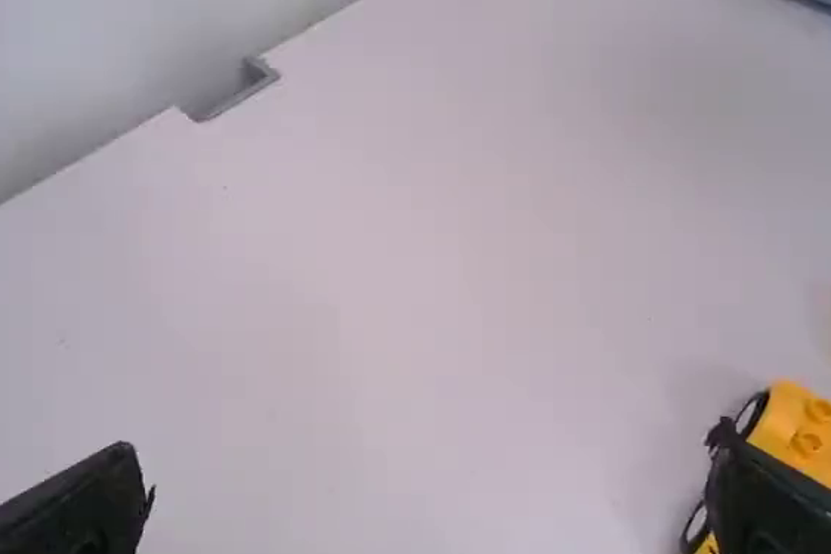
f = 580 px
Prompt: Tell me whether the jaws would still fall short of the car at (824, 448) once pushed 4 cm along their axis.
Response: yes

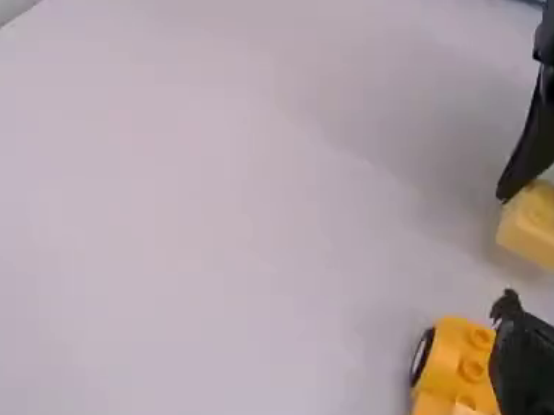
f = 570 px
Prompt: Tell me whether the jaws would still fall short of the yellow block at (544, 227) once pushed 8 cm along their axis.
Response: yes

